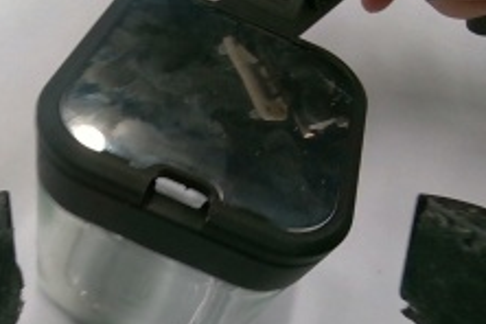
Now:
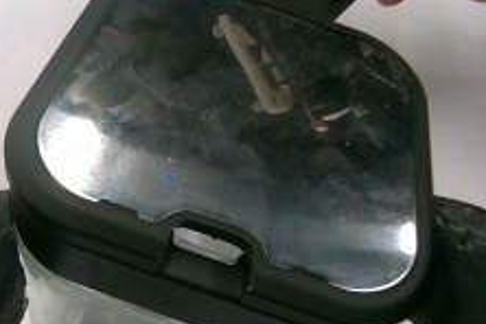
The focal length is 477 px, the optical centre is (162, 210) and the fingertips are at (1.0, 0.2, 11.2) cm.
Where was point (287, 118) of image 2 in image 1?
[249, 106]
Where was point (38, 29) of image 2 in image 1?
[59, 29]
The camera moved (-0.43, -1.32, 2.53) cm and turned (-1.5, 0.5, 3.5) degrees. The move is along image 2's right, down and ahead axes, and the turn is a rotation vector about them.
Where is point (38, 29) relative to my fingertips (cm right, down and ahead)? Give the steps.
Same point in image 1: (59, 29)
Lens distortion: small
Without the rotation = (59, 29) rotated by (1.5, -0.5, -3.5) degrees = (42, 21)
Parallax in y = 21 - 29 = -8 px, too small to triangulate
Depth by eye ≈ 22.1 cm
Right of the camera = (x - centre x) * depth / focal length = (38 - 162) * 22.1 / 477 = -5.7 cm
Down from the camera = (y - centre y) * depth / focal length = (29 - 210) * 22.1 / 477 = -8.4 cm
Offset = (right, down, depth) - fingertips = (-5.7, -8.4, 22.1) - (1.0, 0.2, 11.2) = (-6.7, -8.6, 10.9) cm
Between the fingers? no
